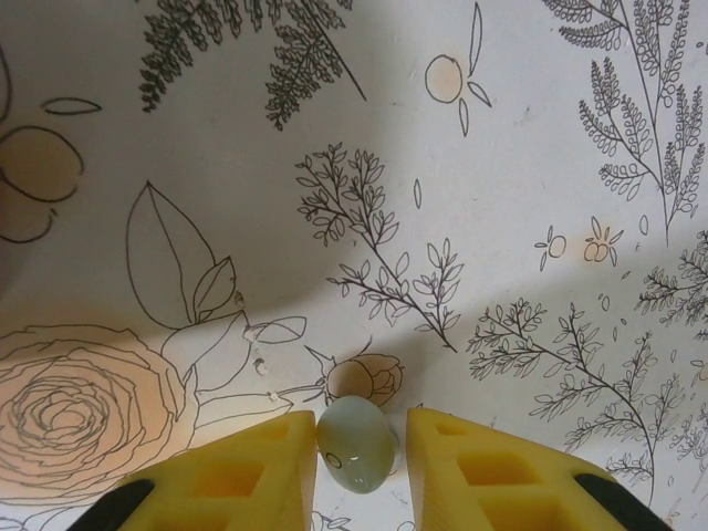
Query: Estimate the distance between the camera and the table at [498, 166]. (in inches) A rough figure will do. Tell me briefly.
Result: The table sits 4 in from the camera.
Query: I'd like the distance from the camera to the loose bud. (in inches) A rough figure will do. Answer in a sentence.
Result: From where the picture was taken, the loose bud is about 3 in away.
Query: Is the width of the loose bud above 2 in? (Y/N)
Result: N.
